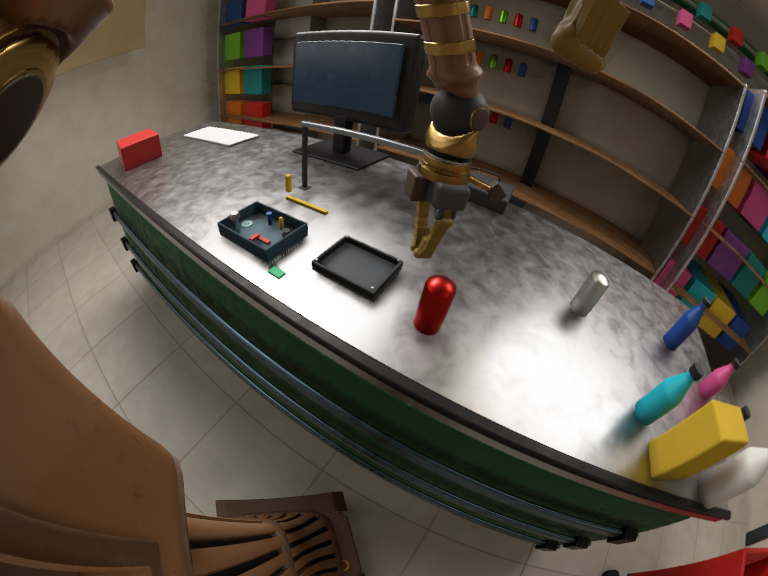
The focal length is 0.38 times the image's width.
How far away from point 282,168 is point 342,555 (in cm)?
146.0

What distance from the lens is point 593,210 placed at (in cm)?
220.7

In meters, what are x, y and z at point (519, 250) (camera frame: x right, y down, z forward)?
(0.404, -0.112, 0.802)

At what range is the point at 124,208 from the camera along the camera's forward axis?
1.050m

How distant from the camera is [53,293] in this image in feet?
4.596

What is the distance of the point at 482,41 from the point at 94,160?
436.0 centimetres

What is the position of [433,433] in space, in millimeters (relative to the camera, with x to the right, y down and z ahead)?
(106, 310, 563)

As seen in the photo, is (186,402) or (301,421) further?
(186,402)

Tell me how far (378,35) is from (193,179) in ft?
2.848

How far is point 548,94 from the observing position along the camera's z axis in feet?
6.070

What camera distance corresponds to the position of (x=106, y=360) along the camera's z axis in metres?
1.211

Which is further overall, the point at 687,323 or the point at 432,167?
the point at 687,323

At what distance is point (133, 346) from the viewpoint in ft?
4.388

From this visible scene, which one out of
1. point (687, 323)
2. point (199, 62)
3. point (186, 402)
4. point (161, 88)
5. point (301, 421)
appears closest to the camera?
point (687, 323)

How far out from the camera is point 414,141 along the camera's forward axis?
104.99 inches

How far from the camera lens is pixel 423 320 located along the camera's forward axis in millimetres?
515

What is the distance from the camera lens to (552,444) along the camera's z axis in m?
0.390

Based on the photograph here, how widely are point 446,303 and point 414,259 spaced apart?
0.240 meters

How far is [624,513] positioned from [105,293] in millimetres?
3097

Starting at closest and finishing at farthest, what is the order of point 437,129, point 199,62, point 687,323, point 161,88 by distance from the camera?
point 437,129 → point 687,323 → point 161,88 → point 199,62

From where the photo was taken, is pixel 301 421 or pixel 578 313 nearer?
pixel 578 313

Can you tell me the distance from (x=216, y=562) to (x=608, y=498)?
0.750 meters

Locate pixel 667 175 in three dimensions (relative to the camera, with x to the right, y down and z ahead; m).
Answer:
(2.530, -1.004, 1.578)
